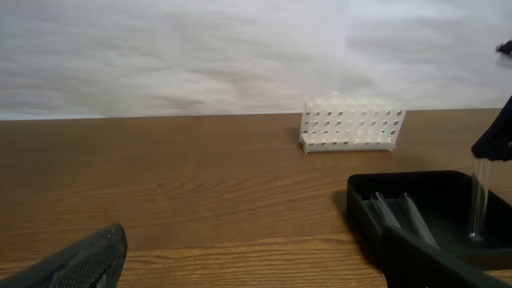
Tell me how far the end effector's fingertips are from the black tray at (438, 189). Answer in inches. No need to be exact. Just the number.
15
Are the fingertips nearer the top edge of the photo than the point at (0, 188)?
no
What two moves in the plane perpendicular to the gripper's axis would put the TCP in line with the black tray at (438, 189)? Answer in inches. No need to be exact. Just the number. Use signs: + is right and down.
(10, 6)
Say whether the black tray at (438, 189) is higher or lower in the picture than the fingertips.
higher
